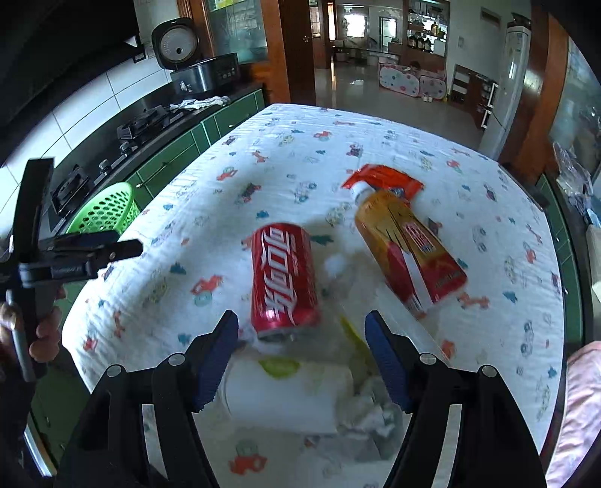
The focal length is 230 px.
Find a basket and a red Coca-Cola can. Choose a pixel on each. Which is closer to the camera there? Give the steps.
Basket: pixel (113, 209), depth ≈ 47.6 cm
Red Coca-Cola can: pixel (284, 298), depth ≈ 18.4 cm
Depths: 18.4 < 47.6
Closer: red Coca-Cola can
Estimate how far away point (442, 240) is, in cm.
27.7
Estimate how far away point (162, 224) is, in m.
0.34
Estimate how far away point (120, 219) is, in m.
0.35
